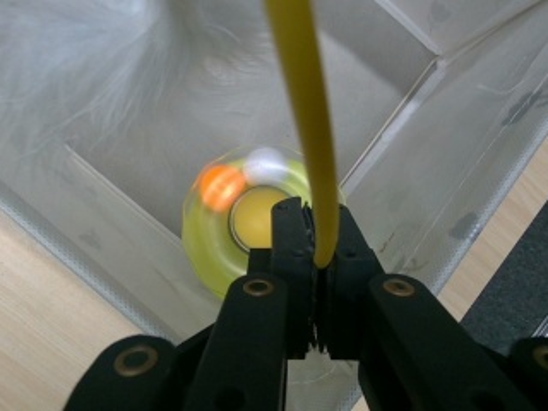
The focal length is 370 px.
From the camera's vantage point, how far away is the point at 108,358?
0.057 m

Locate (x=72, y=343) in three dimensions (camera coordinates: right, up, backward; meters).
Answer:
(-0.165, -0.113, -0.303)

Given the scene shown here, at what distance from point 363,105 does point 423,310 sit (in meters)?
0.280

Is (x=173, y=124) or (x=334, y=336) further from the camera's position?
(x=173, y=124)

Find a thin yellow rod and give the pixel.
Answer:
(305, 103)

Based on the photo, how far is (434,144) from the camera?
0.220m

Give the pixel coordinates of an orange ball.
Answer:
(220, 185)

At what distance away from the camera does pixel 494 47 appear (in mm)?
241

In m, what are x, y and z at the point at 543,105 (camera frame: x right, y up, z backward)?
(0.102, 0.038, -0.140)

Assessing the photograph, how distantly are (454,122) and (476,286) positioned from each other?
185mm

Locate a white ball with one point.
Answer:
(264, 163)

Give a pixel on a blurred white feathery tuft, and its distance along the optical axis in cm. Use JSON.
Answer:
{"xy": [124, 59], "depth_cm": 30.7}

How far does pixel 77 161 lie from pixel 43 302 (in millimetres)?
118

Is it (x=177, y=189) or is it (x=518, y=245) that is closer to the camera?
(x=177, y=189)

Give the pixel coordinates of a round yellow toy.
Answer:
(206, 226)

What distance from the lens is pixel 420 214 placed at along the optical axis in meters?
0.171

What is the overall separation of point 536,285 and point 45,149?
1203 mm

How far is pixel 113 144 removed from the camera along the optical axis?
30.5 centimetres

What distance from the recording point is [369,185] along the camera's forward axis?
0.920ft

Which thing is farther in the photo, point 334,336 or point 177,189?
point 177,189

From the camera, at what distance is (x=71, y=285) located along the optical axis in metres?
0.304

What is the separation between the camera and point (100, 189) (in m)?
0.305
